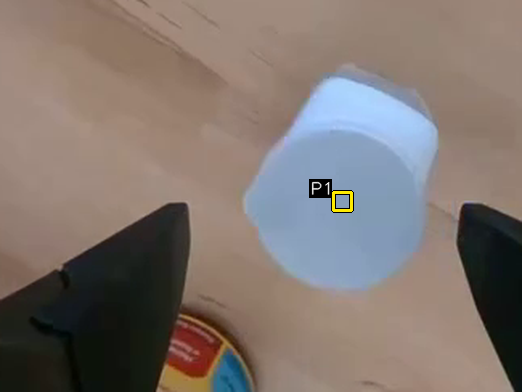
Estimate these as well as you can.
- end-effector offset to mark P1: 0.3 centimeters to the right; 0.1 centimeters up; 0.7 centimeters forward
